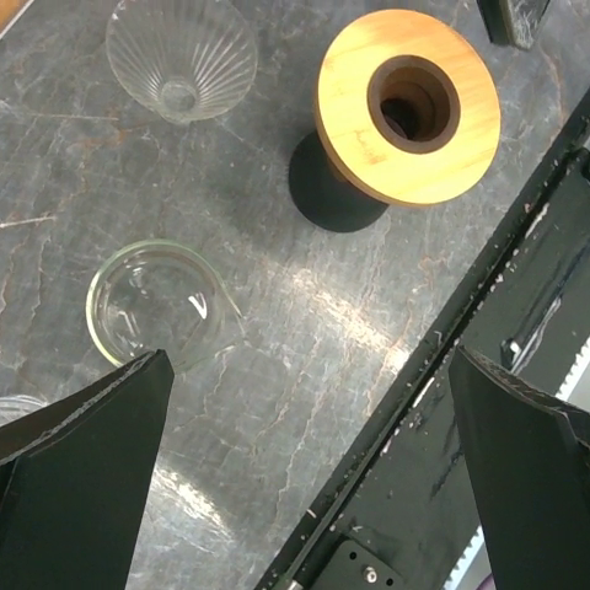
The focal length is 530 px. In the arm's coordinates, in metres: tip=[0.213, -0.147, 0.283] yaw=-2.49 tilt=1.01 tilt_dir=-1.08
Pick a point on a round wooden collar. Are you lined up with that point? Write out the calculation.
Round wooden collar: at (406, 101)
Spot straight below the gripper: (222, 358)
Gap right in the image ≈ 0.098 m
Gap up in the image ≈ 0.159 m
Image right, in the arm's axes = (cos(yaw), sin(yaw)) = (cos(-2.49), sin(-2.49)) = (-0.795, -0.606)
Image up, in the arm's axes = (-sin(yaw), cos(yaw)) = (0.606, -0.795)
Move = gap right × image right + gap up × image up = 0.098 × (-0.795, -0.606) + 0.159 × (0.606, -0.795) = (0.018, -0.186) m
Target = tip + move = (0.213, -0.147) + (0.018, -0.186) = (0.231, -0.333) m
Length of the move = √(0.018² + (-0.186)²) = 0.187 m
Lined up (within 0.02 m)? 0.187 ≥ 0.02, so no
